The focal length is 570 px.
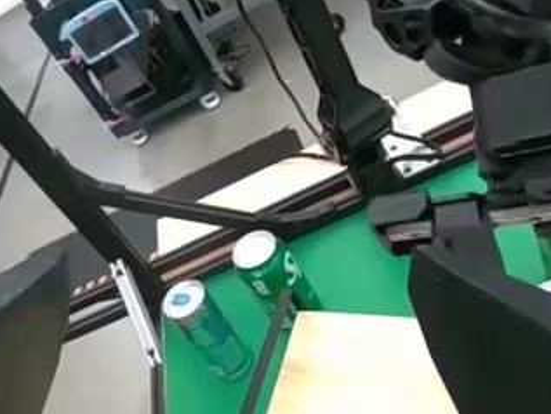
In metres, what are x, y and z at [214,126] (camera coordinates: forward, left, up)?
(2.789, 0.310, 0.406)

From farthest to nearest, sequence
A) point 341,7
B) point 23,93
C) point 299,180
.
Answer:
1. point 23,93
2. point 341,7
3. point 299,180

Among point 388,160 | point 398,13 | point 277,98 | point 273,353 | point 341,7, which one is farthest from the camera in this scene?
point 341,7

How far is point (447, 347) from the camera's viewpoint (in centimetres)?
10.1

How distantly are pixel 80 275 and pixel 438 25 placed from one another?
7.396ft

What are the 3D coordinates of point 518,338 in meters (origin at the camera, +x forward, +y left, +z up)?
(0.084, -0.032, -0.018)

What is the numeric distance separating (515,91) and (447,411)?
244 millimetres

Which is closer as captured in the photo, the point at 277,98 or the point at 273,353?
the point at 273,353

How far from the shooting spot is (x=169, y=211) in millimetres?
743

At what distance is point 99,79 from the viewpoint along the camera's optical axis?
9.229 ft

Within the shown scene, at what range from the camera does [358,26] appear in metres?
2.810

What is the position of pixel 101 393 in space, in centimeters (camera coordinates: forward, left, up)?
(189.2, 59.8, -64.2)

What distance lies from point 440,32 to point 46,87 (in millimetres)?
4432

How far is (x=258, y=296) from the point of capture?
0.663 m

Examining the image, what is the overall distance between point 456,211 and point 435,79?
2.088 meters

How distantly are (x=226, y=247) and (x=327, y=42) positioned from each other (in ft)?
1.124

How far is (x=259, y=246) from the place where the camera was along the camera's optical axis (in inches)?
25.58

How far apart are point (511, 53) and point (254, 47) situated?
2976 millimetres

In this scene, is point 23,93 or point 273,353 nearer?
point 273,353

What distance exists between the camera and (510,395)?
0.283 feet

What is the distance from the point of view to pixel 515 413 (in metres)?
0.085

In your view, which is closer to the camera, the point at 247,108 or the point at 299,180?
the point at 299,180

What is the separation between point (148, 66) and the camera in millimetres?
2882
